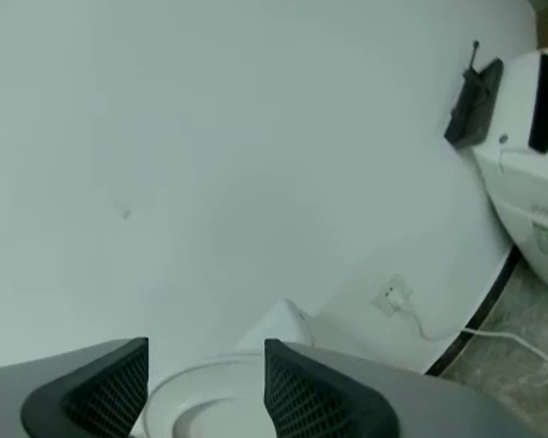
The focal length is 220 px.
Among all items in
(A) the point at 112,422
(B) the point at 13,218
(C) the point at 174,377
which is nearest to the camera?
(A) the point at 112,422

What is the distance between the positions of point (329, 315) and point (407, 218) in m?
0.278

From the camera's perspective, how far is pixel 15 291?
34.2 centimetres

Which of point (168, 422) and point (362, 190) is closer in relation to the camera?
point (168, 422)

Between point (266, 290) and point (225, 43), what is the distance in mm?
521

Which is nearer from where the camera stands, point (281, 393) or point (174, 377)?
point (281, 393)

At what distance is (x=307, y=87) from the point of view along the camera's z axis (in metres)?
0.428

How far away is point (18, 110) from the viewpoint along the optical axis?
11.61 inches

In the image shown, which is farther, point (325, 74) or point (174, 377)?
point (325, 74)

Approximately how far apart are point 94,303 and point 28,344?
40.1 cm

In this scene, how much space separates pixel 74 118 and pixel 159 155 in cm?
23.5

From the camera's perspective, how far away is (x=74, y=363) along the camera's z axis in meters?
0.051

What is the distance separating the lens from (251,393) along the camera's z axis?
245mm

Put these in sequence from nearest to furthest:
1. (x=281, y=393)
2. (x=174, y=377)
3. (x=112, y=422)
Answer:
(x=112, y=422), (x=281, y=393), (x=174, y=377)

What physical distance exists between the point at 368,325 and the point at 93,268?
2.218ft

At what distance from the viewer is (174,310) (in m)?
0.433

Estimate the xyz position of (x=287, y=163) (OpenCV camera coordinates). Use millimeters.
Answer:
(28, -107, 441)

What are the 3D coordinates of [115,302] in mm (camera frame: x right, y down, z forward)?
(-362, 198, 407)

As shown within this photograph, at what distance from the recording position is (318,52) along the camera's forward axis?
42.2 centimetres

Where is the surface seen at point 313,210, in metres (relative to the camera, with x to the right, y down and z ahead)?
(0.080, -0.016, 0.463)

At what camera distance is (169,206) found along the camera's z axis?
40.8cm

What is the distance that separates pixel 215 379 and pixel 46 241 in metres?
0.523

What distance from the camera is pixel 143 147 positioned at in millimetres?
383
